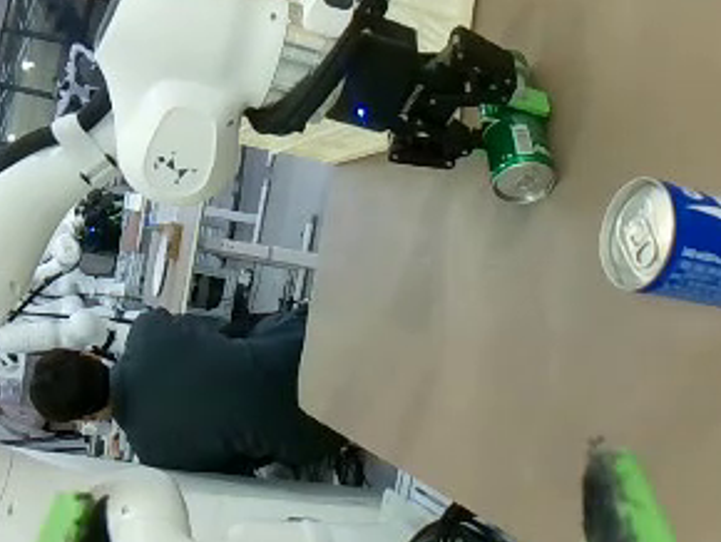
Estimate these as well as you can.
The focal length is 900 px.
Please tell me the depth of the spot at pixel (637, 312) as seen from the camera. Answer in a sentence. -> The estimated depth of the spot at pixel (637, 312) from the camera is 58.9 centimetres.
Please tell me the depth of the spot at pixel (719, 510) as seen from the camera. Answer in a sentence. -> The estimated depth of the spot at pixel (719, 510) from the camera is 48.5 centimetres.
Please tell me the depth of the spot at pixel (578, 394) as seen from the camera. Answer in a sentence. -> The estimated depth of the spot at pixel (578, 394) from the camera is 64.0 centimetres.
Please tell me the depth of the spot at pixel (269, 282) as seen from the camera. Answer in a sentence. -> The estimated depth of the spot at pixel (269, 282) from the camera is 411.9 centimetres.
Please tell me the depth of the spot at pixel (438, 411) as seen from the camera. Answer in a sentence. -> The estimated depth of the spot at pixel (438, 411) from the camera is 83.2 centimetres.
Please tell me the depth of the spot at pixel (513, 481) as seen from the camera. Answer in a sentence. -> The estimated depth of the spot at pixel (513, 481) from the camera is 69.7 centimetres.
